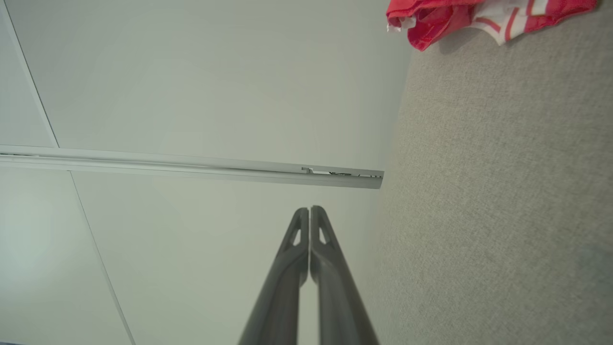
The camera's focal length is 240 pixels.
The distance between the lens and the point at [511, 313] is 14 centimetres.
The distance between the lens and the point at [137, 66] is 62 centimetres.
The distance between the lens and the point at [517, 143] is 15 centimetres.
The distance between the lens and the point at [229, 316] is 101 centimetres.
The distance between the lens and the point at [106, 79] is 63 centimetres.
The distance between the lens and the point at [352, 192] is 79 centimetres.
